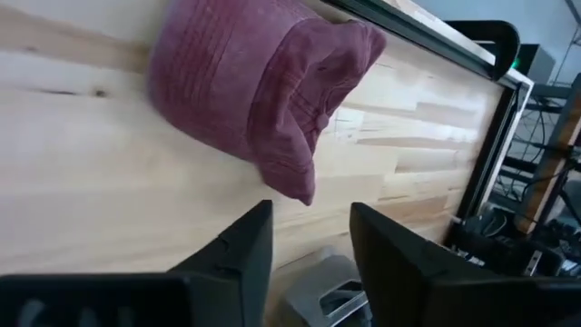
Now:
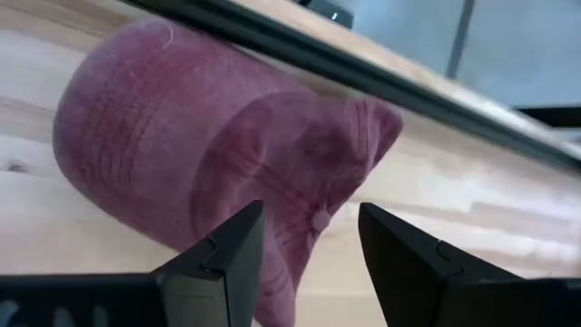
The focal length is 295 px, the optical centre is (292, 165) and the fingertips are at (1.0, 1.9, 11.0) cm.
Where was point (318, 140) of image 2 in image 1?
[332, 59]
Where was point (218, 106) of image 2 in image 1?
[269, 34]
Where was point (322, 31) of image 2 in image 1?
out of view
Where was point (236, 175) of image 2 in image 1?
[289, 89]
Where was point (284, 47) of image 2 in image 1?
out of view
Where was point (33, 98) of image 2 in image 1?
[110, 29]
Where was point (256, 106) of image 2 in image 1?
[295, 33]
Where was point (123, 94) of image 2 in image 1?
[204, 27]
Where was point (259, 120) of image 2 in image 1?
[301, 45]
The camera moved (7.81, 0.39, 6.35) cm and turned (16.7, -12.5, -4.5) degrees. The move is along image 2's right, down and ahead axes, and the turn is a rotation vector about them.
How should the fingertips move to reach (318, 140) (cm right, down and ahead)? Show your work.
In image 1: (332, 59)
Lens distortion: small
Corrected for the turn = (332, 59) rotated by (-16.7, 12.5, 4.5) degrees = (402, 152)
Disparity in x = 402 - 318 = 84 px
Pixels from centre = 402 - 292 = 110 px
Depth = (focal length * move right - pixels from centre * move ahead) / disparity = (295 * 7.81 - 110 * 6.35) / 84 = (2303.95 - 698.5) / 84 = 1605.45 / 84 = 19.1 cm
Right of the camera = (x - centre x) * depth / focal length = (318 - 292) * 19.1 / 295 = 1.7 cm
Down from the camera = (y - centre y) * depth / focal length = (140 - 165) * 19.1 / 295 = -1.6 cm
From the fingertips = (right, down, depth) - fingertips = (1.7, -1.6, 19.1) - (1.0, 1.9, 11.0) = (0.7, -3.5, 8.1) cm
Would closing now pinch that exact spot? no
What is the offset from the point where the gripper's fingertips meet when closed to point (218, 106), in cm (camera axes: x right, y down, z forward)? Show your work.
In image 1: (269, 34)
Lens distortion: small
Corrected for the turn = (269, 34) rotated by (-16.7, 12.5, 4.5) degrees = (340, 128)
Disparity in x = 340 - 218 = 122 px
Pixels from centre = 340 - 292 = 48 px
Depth = (focal length * move right - pixels from centre * move ahead) / disparity = (295 * 7.81 - 48 * 6.35) / 122 = (2303.95 - 304.8) / 122 = 1999.15 / 122 = 16.4 cm
Right of the camera = (x - centre x) * depth / focal length = (218 - 292) * 16.4 / 295 = -4.1 cm
Down from the camera = (y - centre y) * depth / focal length = (106 - 165) * 16.4 / 295 = -3.3 cm
From the fingertips = (right, down, depth) - fingertips = (-4.1, -3.3, 16.4) - (1.0, 1.9, 11.0) = (-5.1, -5.2, 5.4) cm
Would closing now pinch that exact spot? no
